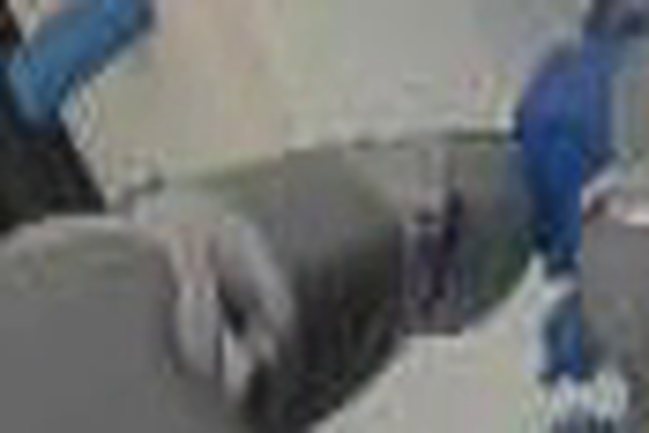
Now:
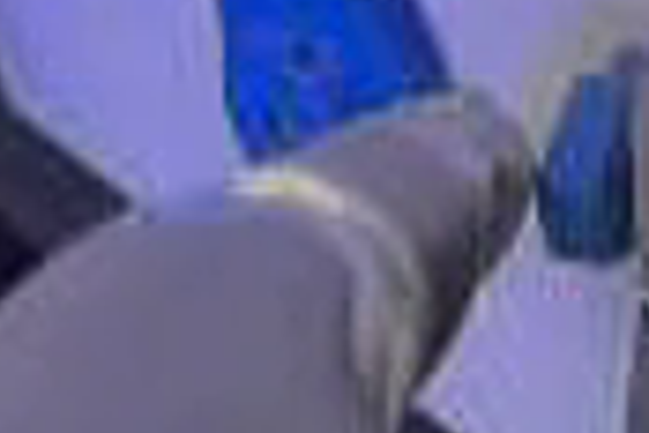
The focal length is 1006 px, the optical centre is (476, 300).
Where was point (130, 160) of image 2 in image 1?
out of view
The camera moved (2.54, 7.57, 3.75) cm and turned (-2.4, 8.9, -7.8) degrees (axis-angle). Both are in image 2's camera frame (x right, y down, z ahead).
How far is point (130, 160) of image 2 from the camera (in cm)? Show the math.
Match in image 1: out of view, so can't triangulate
Depth by eye: about 31.4 cm
